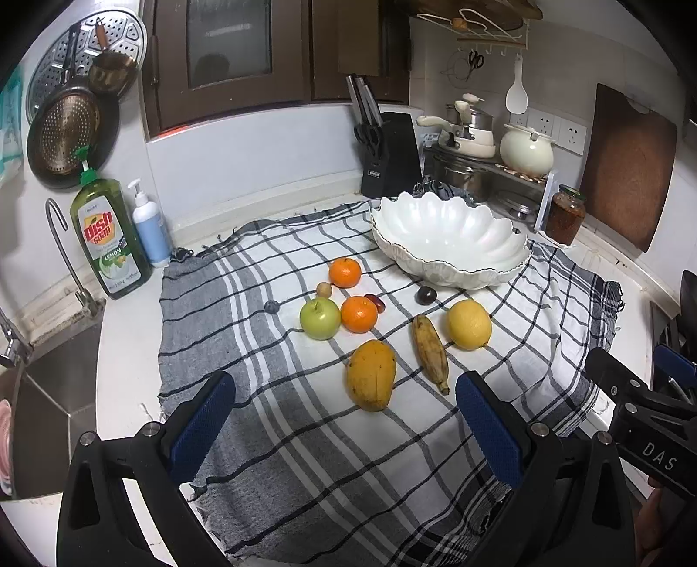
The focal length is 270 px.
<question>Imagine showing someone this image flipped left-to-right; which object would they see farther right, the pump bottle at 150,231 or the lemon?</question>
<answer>The pump bottle.</answer>
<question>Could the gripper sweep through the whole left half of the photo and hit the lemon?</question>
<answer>No.</answer>
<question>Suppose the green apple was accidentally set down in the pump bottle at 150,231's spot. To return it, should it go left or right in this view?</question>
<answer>Right.</answer>
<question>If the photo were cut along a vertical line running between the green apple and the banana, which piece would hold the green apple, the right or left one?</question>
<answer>Left.</answer>
